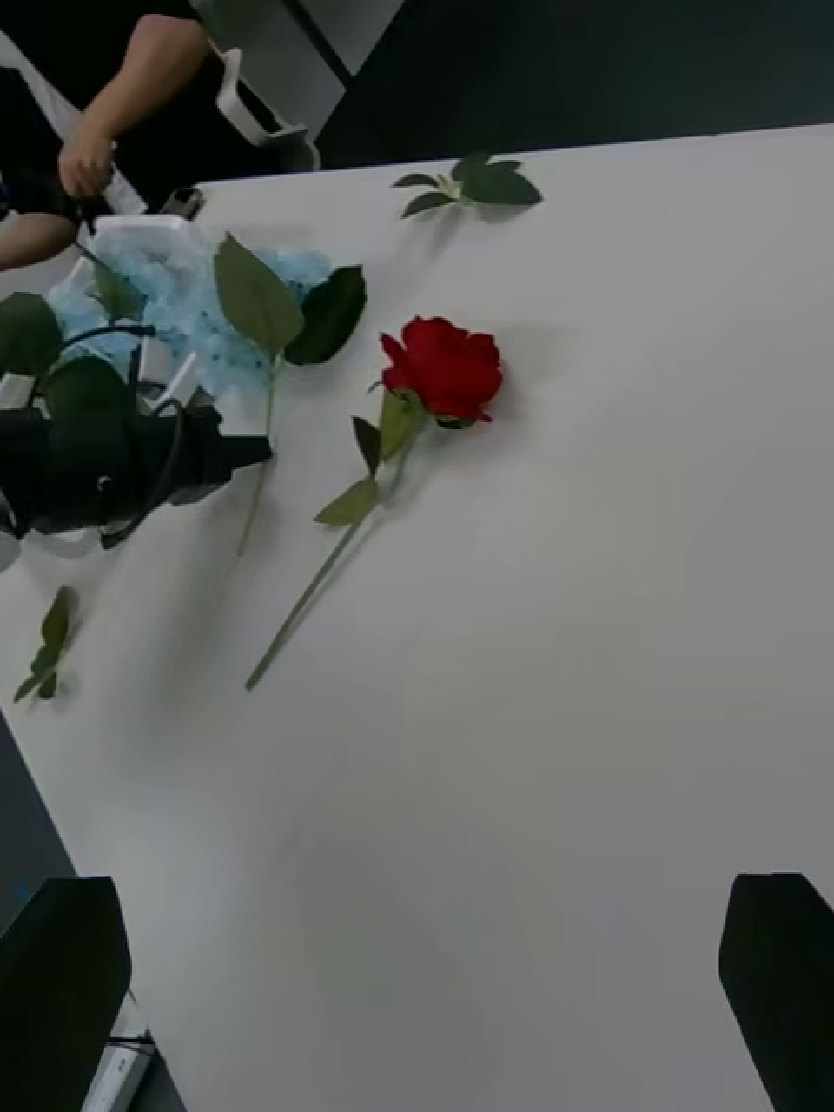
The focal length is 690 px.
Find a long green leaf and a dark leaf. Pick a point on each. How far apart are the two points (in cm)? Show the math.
Long green leaf: at (247, 291), depth ≈ 60.5 cm
Dark leaf: at (330, 315), depth ≈ 64.9 cm
Gap across the image ≈ 7.0 cm
Depth gap = 64.9 − 60.5 = 4.4 cm
Distance = √(gap across the image² + depth gap²) = √(7.0² + 4.4²) = 8.3 cm
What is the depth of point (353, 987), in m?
0.380
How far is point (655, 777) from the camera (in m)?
0.331
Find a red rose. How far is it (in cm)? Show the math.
Position in the image: (443, 369)
Edge pixels: (388, 370), (499, 370)
Size in pixels = 499 − 388 = 111 px
Physical size ≈ 7.7 cm
Depth = focal length × physical size / size in pixels = 690 × 7.7 / 111 = 47.9 cm
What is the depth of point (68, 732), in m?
0.652
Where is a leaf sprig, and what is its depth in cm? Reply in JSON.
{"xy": [478, 179], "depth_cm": 60.2}
